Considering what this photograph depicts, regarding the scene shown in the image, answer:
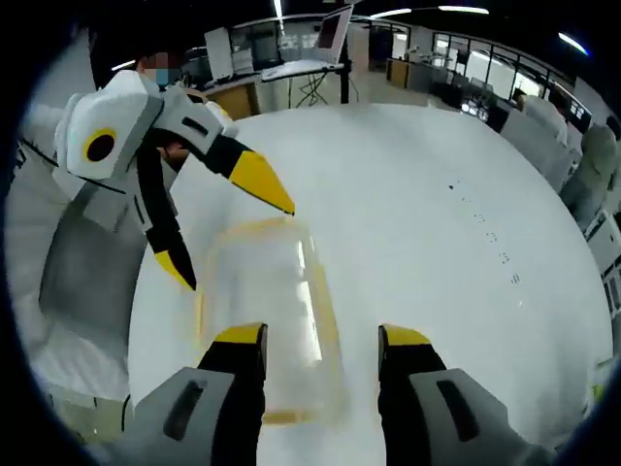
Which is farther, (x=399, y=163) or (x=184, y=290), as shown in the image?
(x=399, y=163)

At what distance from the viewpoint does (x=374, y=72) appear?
14.387 feet

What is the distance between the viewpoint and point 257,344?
0.080 metres

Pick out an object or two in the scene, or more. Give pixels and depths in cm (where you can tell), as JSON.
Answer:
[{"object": "container", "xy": [267, 301], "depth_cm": 22.5}, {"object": "laptop", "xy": [330, 34]}]

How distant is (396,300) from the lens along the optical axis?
0.216 metres

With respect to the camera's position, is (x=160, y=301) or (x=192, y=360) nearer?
(x=192, y=360)

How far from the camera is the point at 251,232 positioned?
0.943 feet

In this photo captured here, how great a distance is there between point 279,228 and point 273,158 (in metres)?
0.196

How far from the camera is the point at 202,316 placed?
213mm

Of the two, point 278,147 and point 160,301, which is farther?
point 278,147

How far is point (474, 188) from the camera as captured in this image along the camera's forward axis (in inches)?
12.97

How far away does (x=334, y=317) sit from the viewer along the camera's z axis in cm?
21.0

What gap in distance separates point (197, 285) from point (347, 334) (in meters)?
0.202

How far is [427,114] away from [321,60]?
455 mm

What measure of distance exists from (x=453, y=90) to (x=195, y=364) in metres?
5.546

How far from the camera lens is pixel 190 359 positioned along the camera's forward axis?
0.177 metres

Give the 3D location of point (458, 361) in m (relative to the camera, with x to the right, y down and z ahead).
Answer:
(0.159, 0.143, 0.160)

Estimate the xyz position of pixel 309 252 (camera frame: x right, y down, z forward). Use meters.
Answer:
(-0.012, 0.021, 0.262)
